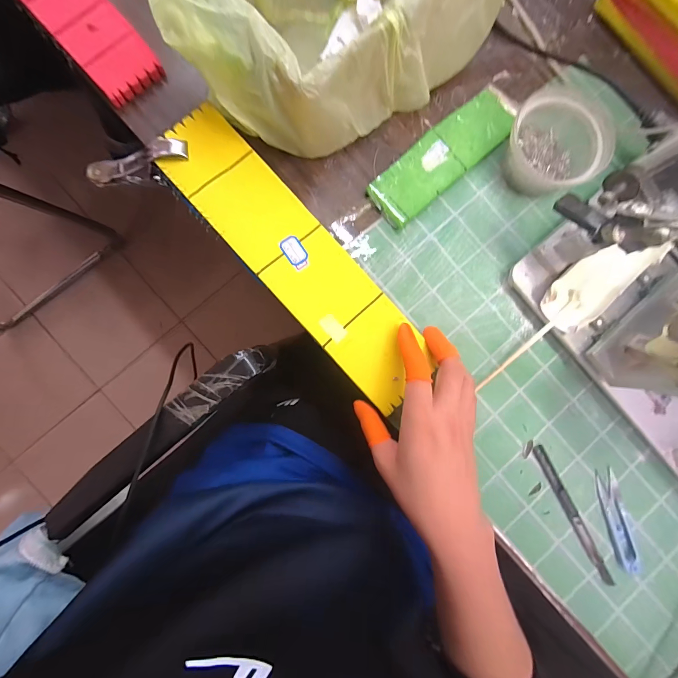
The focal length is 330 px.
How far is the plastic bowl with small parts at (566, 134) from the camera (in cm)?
34.8
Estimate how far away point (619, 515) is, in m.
0.344
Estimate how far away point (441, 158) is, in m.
0.350
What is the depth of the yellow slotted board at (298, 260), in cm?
32.4
